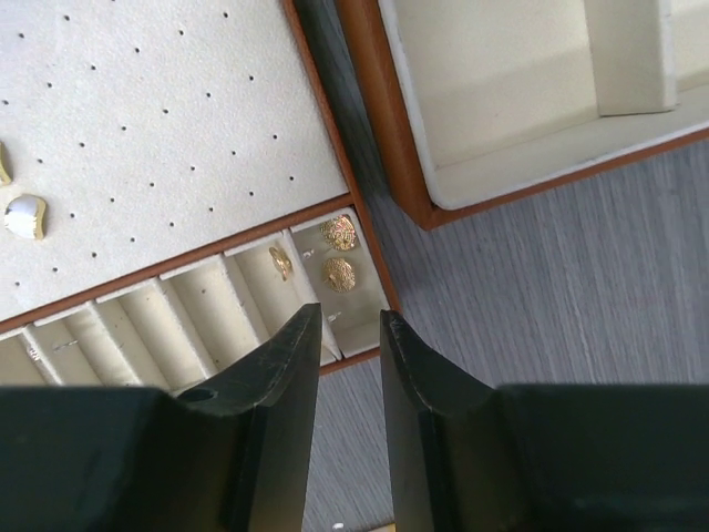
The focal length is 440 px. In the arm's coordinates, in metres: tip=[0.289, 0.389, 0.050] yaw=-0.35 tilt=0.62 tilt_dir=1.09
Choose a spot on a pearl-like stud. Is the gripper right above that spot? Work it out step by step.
Pearl-like stud: pixel (24, 216)
Where the gripper would land: (343, 293)
Gap right in the image: about -0.102 m
Gap up in the image: about 0.035 m
Image right, in the arm's axes = (cos(yaw), sin(yaw)) = (cos(-0.35), sin(-0.35)) = (0.939, -0.343)
Image up, in the arm's axes = (-sin(yaw), cos(yaw)) = (0.343, 0.939)
Move = gap right * image right + gap up * image up = -0.102 * (0.939, -0.343) + 0.035 * (0.343, 0.939) = (-0.084, 0.068) m
New position = tip + move = (0.289, 0.389) + (-0.084, 0.068) = (0.205, 0.457) m
Distance to move = sqrt((-0.084)^2 + 0.068^2) = 0.108 m
Lined up (within 0.02 m)? 0.108 >= 0.02, so no
